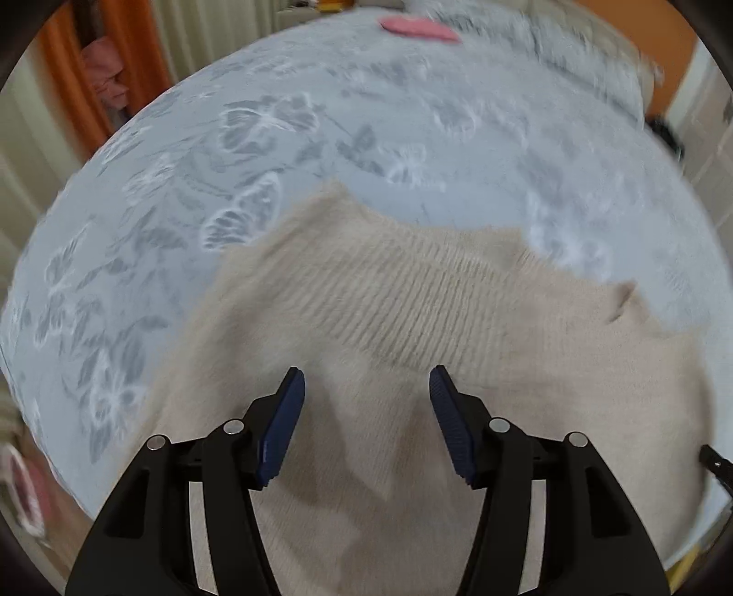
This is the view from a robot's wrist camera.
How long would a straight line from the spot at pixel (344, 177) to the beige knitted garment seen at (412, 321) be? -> 13.8 centimeters
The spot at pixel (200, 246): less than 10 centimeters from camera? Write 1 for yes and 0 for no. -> 0
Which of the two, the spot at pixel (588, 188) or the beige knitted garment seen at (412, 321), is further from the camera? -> the spot at pixel (588, 188)
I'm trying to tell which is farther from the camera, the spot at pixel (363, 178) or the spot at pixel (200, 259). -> the spot at pixel (363, 178)
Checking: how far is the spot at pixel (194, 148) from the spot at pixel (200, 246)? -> 15.2 centimeters
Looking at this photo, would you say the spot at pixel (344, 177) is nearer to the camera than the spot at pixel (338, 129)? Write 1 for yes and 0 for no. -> 1
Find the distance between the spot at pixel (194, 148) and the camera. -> 23.6 centimeters
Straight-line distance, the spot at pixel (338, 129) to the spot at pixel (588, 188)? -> 32.3 centimeters
